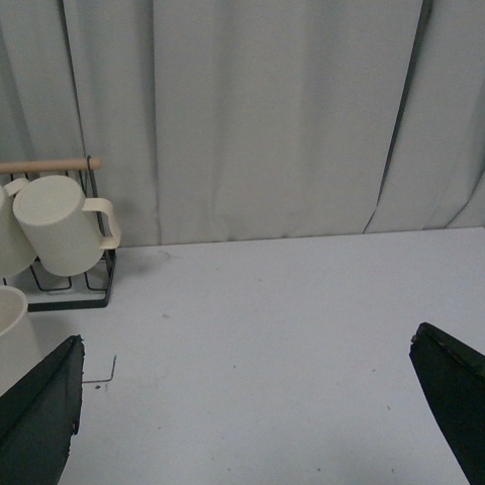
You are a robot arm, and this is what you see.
Input: Side offset from my fingertips to the cup seen at <3, 356>?
Output: 187 millimetres to the left
Input: Which direction, up or down in its own view, must the hand go to point right at the cup seen at <3, 356>?
Output: Down
